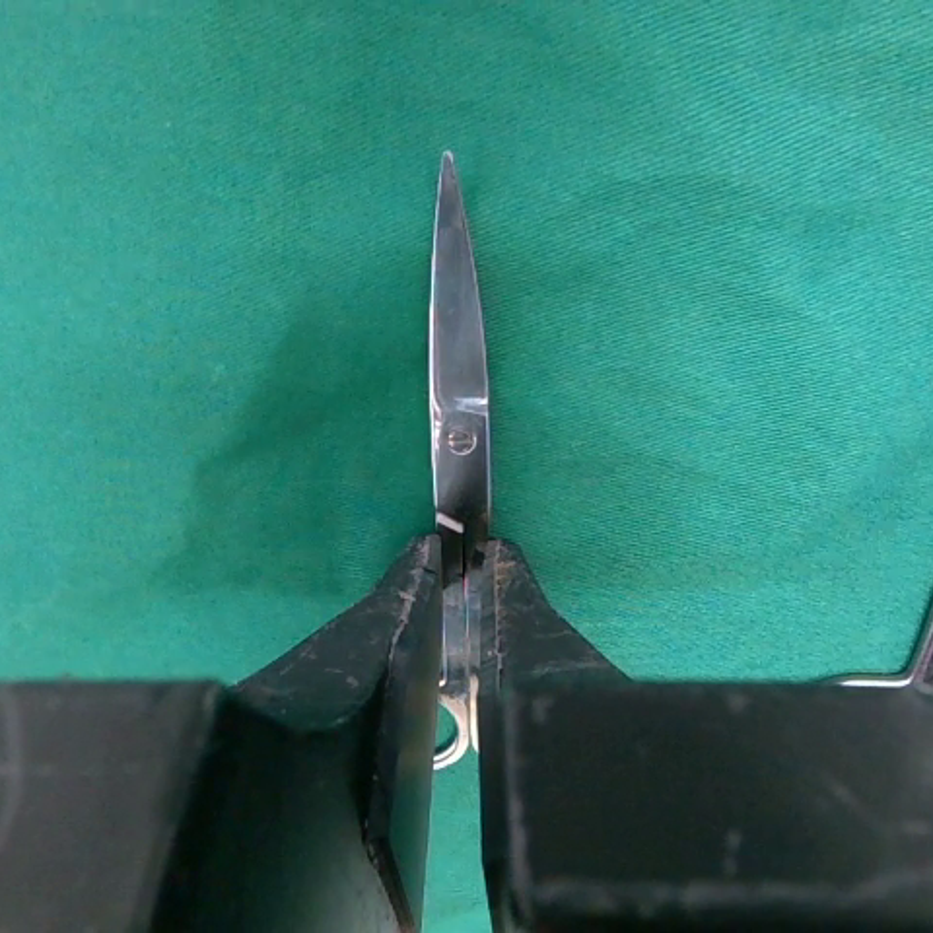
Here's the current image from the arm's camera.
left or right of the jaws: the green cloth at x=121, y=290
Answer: left
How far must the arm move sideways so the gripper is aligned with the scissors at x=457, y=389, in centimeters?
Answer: 0.1 to the left
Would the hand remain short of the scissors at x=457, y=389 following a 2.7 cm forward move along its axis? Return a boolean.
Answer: False
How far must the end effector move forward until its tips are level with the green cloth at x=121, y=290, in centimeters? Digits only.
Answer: 2.3
